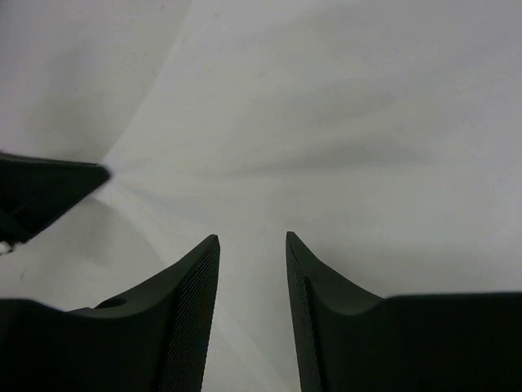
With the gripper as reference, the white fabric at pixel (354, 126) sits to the right.
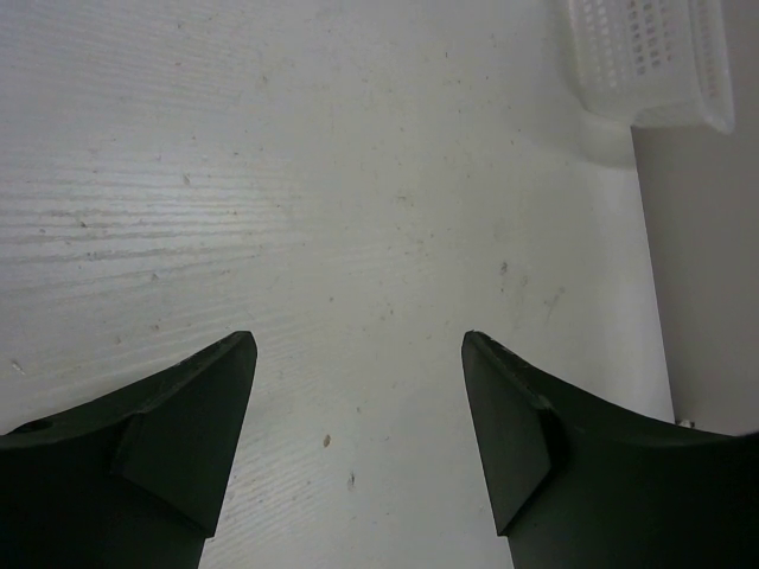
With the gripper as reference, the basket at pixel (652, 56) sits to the right.
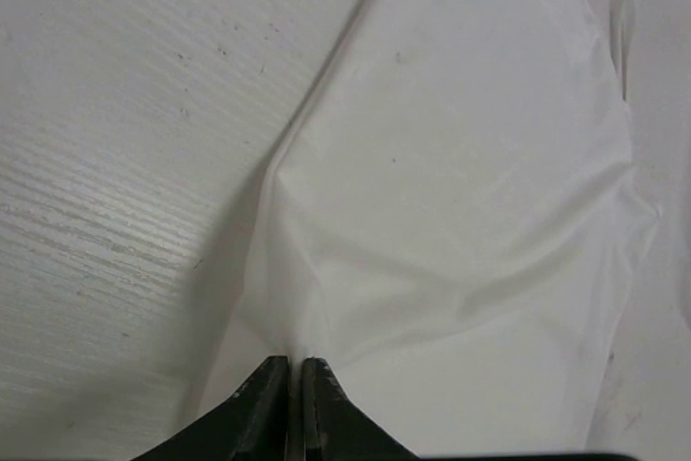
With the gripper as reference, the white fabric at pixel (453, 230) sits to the right.
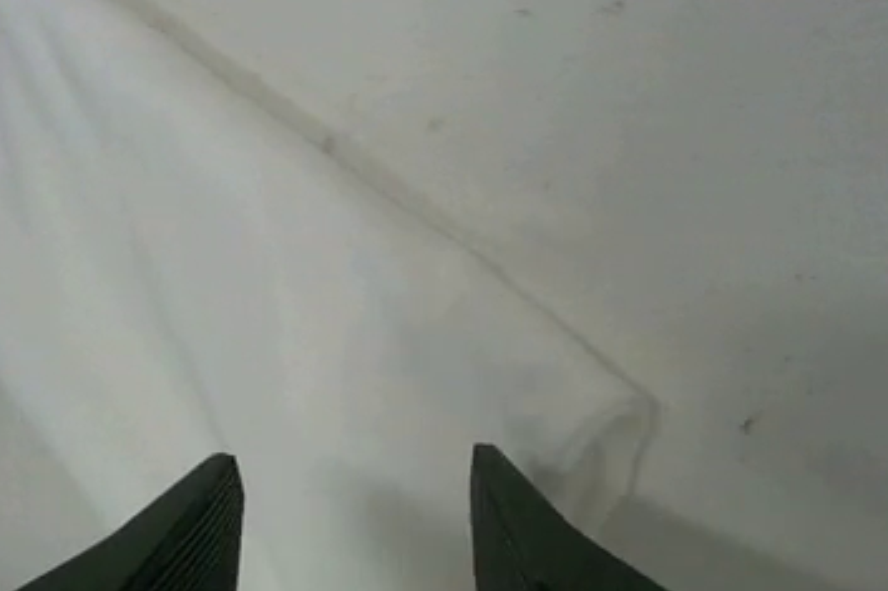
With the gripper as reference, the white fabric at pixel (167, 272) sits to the left.
